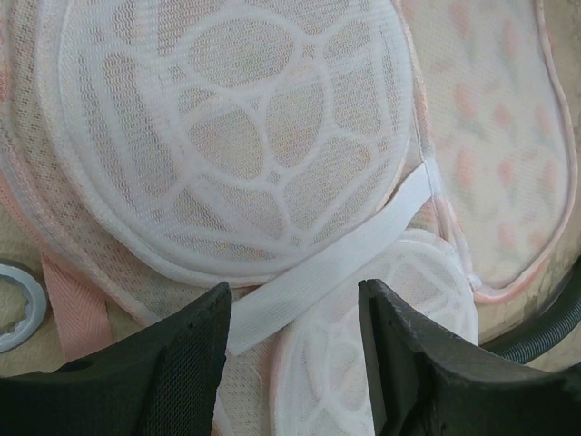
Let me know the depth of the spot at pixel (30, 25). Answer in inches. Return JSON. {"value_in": 4.9}
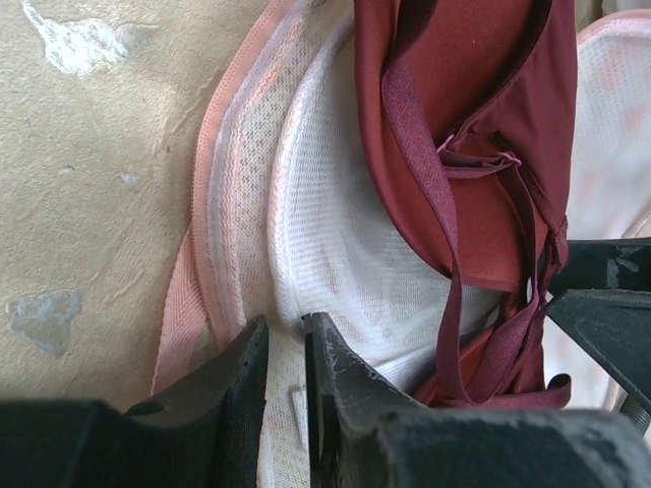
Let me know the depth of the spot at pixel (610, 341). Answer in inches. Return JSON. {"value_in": 6.5}
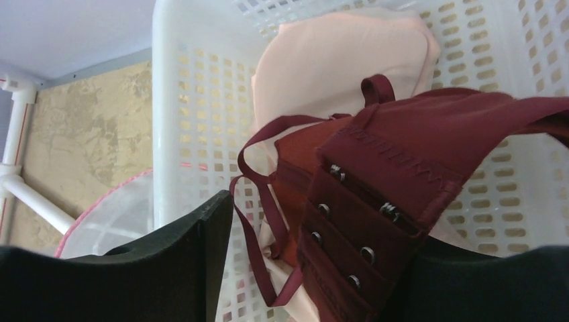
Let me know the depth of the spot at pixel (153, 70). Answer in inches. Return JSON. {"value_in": 8.4}
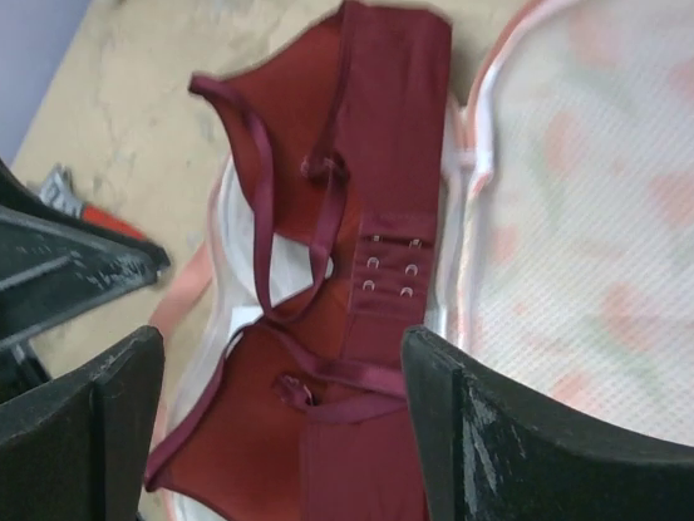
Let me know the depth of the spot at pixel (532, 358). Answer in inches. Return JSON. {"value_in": 10.3}
